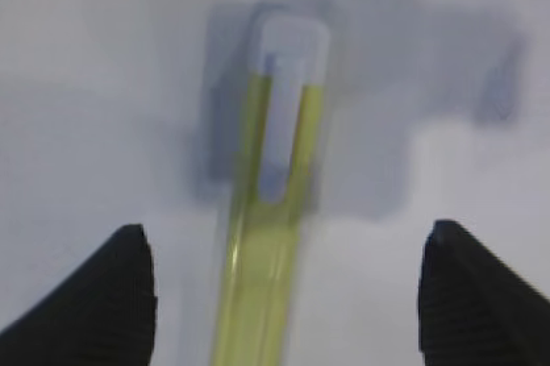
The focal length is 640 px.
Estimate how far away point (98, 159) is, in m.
0.14
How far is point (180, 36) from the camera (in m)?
0.13
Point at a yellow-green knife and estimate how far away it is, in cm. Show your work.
Position in the image: (288, 63)
Edge pixels: (229, 227), (297, 235)
Span in pixels = sqrt((297 - 229)**2 + (235 - 227)**2) = 68 px
Physical span ~ 1.4 cm
Distance = focal length * physical span / span in pixels = 640 * 1.4 / 68 = 13.2 cm
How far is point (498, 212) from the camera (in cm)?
14.1
